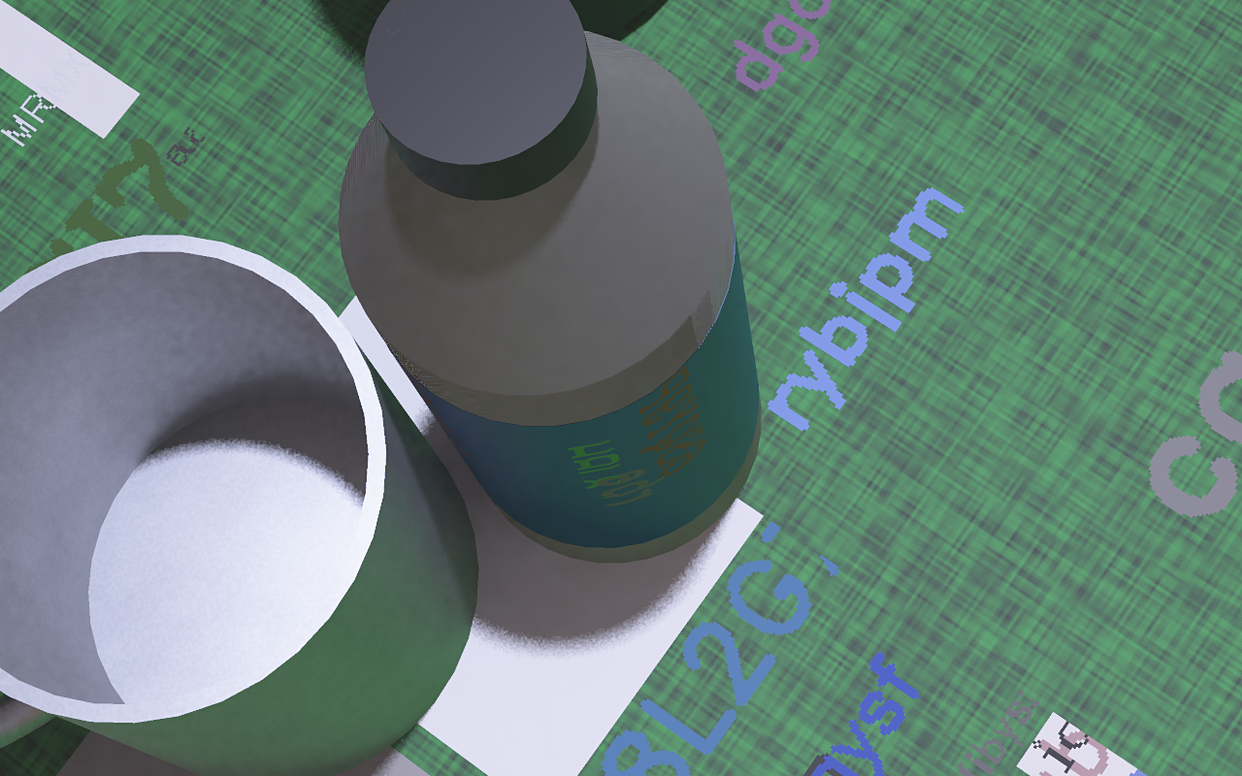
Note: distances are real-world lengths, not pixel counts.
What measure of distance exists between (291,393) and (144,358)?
0.142 ft

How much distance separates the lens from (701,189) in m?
0.34

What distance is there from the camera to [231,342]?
43.1cm

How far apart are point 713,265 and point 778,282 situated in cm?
13.0

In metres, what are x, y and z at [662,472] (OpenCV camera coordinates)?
(0.007, 0.015, 0.397)

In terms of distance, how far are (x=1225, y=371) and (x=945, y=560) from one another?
0.229ft

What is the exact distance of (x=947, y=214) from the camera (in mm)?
468

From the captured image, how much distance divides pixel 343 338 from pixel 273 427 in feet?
0.32

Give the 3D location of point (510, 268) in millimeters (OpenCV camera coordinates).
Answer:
(-16, -17, 317)

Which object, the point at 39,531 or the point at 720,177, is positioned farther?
the point at 39,531

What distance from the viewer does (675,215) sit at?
329mm

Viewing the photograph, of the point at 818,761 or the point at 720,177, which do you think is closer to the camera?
the point at 720,177

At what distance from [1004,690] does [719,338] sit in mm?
117

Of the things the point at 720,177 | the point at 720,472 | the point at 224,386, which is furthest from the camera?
the point at 224,386

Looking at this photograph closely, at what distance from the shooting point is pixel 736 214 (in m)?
0.47

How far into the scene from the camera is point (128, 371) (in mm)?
430

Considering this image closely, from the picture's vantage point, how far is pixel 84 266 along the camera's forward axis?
1.257 ft

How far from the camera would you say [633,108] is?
32.3cm

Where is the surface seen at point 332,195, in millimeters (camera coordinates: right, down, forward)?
(-63, -42, 484)

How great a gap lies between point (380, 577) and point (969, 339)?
0.484 ft

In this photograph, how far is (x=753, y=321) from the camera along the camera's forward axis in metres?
0.47

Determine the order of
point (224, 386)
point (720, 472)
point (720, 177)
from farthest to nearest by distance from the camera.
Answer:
point (224, 386), point (720, 472), point (720, 177)
